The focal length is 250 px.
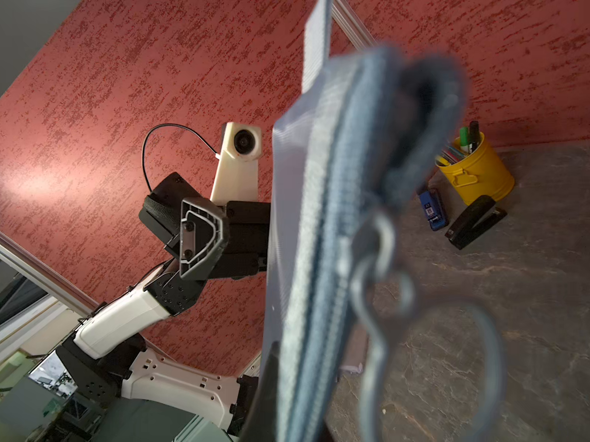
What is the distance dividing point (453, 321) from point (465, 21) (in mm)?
510

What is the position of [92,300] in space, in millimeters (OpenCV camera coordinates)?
(-582, 212, 677)

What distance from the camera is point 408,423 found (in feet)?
1.25

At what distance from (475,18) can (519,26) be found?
0.07 metres

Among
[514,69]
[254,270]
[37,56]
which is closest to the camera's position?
[254,270]

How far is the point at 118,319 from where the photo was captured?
1.124 ft

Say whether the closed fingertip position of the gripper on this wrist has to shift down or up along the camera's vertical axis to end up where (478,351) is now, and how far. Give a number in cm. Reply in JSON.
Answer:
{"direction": "down", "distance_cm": 12.6}

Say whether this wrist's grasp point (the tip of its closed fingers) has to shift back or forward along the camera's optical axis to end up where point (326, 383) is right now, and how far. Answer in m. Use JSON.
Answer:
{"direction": "back", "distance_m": 0.029}

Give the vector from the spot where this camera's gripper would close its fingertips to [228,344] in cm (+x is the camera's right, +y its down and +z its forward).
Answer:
(-20.6, 31.6, 68.3)

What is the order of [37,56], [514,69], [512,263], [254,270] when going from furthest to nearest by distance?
[37,56], [514,69], [512,263], [254,270]

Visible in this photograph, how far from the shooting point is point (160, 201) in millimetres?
283

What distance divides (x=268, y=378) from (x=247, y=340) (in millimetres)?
792

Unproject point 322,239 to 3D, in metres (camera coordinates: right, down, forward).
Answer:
(0.007, 0.005, 0.067)

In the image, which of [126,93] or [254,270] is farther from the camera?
[126,93]

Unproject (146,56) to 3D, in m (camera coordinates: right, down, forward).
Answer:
(-0.378, -0.390, 0.599)

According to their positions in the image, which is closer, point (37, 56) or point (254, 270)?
point (254, 270)

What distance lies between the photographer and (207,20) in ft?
2.01

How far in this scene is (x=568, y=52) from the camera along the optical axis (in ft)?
1.36

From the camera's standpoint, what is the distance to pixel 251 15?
631mm

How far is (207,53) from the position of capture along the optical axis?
2.055ft

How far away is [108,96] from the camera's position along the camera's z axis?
59.8 centimetres

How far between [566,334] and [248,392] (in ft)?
1.53

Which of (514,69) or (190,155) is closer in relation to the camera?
(514,69)

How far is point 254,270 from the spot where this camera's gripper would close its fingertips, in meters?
0.15

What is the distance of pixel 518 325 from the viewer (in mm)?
367

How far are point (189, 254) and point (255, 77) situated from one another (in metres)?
0.60

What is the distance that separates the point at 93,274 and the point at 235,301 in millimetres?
404
